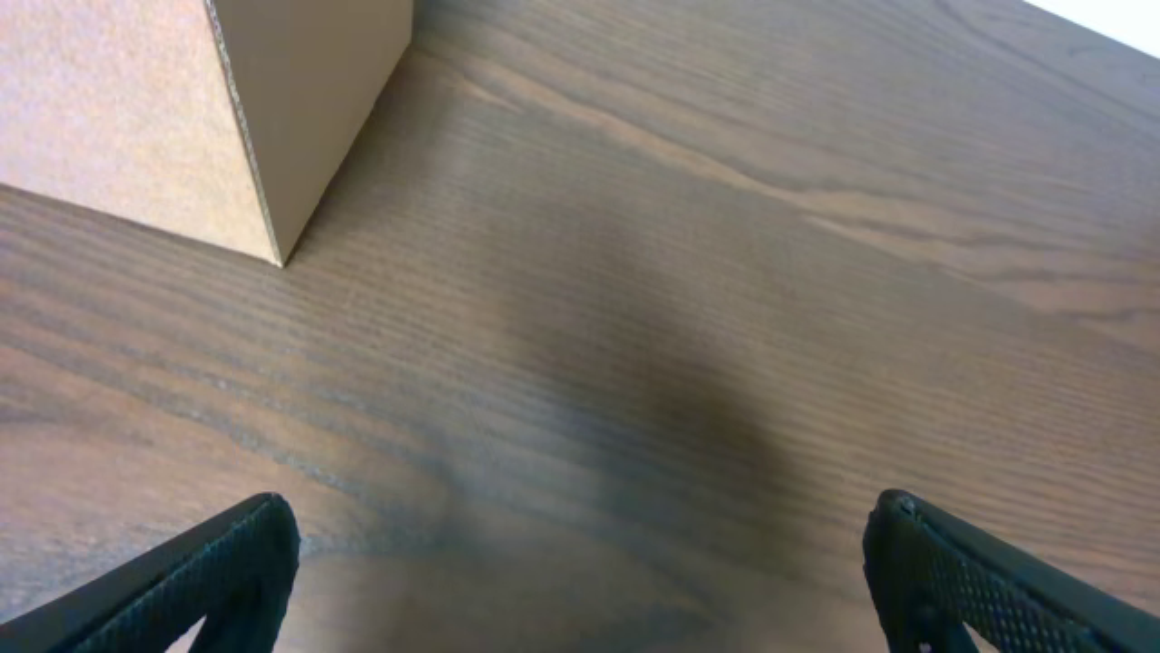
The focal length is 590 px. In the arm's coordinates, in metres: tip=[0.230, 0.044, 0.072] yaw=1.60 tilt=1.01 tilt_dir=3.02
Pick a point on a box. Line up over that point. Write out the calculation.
Box: pixel (187, 106)
Spot straight below the gripper: (500, 603)
Gap right in the picture ≈ -0.094 m
Gap up in the picture ≈ 0.099 m
Picture right, in the arm's axes = (cos(yaw), sin(yaw)) = (cos(1.60), sin(1.60)) = (-0.029, 1.000)
Picture up, in the arm's axes = (-sin(yaw), cos(yaw)) = (-1.000, -0.029)
Move = gap right * picture right + gap up * picture up = -0.094 * (-0.029, 1.000) + 0.099 * (-1.000, -0.029) = (-0.096, -0.097) m
Goal = tip + move = (0.230, 0.044) + (-0.096, -0.097) = (0.134, -0.053) m
Length of the move = sqrt((-0.096)^2 + (-0.097)^2) = 0.136 m
Lined up before moving (within 0.02 m)? 0.136 >= 0.02, so no
